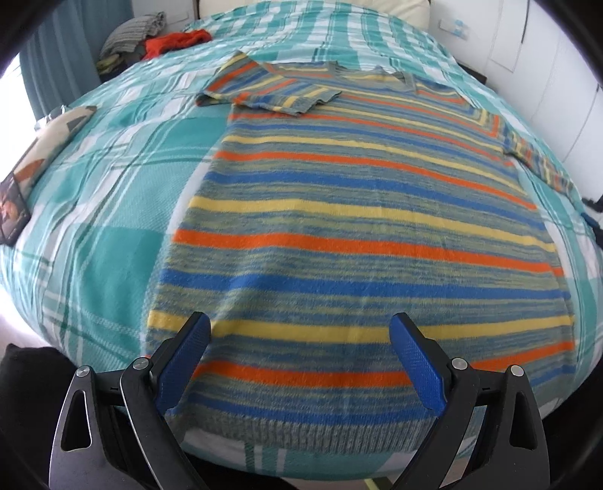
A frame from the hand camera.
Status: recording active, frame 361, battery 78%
So how far away from us is the spot at pixel (383, 306) in this picture? In mm, please.
I'd estimate 117 mm.
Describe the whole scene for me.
A striped knit top in blue, orange, yellow and grey lies spread out on a bed with a teal and white plaid cover. A two-fingered black gripper with blue pads reaches in from the bottom of the view. Further back there is a bright orange-red cloth next to some greyish fabric, and a patterned cushion sits on the left.
Taking 100 mm as the threshold, is the knit T-shirt at pixel (339, 226) beyond it from the camera? Answer yes or no.
Yes.
Work out how far the spot at pixel (112, 243) is from the camera's viewpoint. In mm, please.
I'd say 137 mm.
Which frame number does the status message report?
The status message reports frame 361.
Estimate the real-world distance between the teal plaid bedspread at pixel (106, 211) and the knit T-shirt at pixel (339, 226). In mm, please.
Estimated: 198 mm.
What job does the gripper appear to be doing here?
Folding a knit top
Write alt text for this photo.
A black gripper with blue pads above a striped knit top laid out on a plaid bed.
